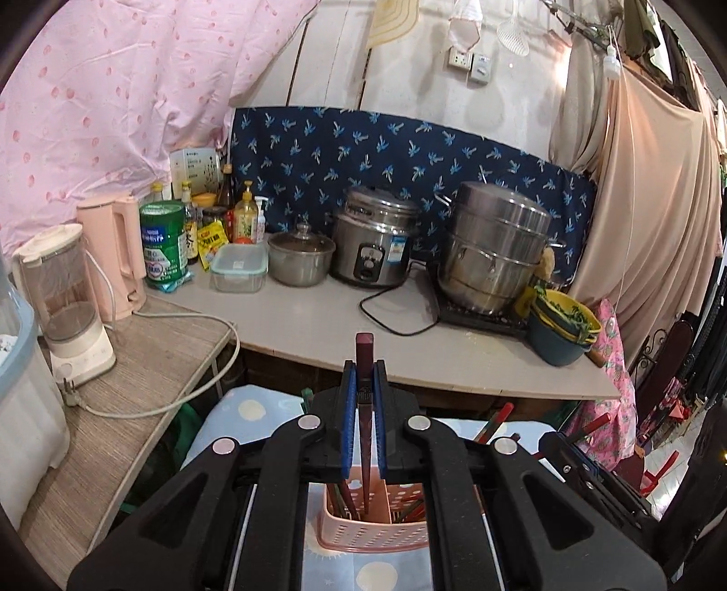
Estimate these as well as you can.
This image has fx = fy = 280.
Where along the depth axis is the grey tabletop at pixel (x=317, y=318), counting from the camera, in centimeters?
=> 63.4 centimeters
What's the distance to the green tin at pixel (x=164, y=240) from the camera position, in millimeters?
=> 518 millimeters
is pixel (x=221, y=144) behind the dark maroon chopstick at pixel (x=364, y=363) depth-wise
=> yep
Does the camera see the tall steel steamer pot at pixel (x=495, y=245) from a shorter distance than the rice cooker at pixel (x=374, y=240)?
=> yep
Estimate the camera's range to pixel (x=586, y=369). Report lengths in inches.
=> 24.9 inches
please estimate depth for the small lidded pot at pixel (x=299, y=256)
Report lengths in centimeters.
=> 68.2 centimeters
